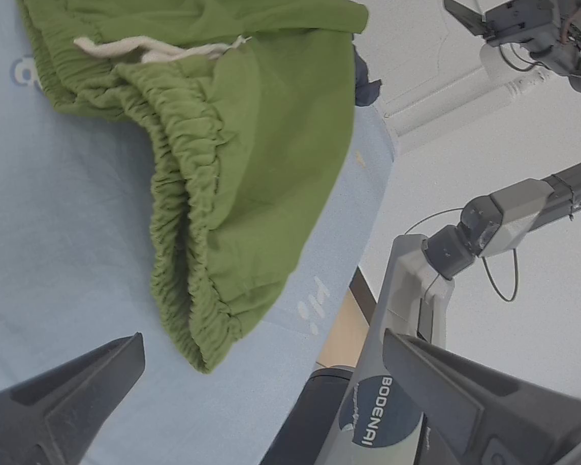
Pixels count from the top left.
What's the depth to pixel [381, 165]?
Roughly 58.7 centimetres
Guess how far pixel [373, 135] is from the lens.
Roughly 62.3 centimetres
Please tell me the depth of pixel [417, 114] as seen from the camera.
Roughly 75.6 centimetres
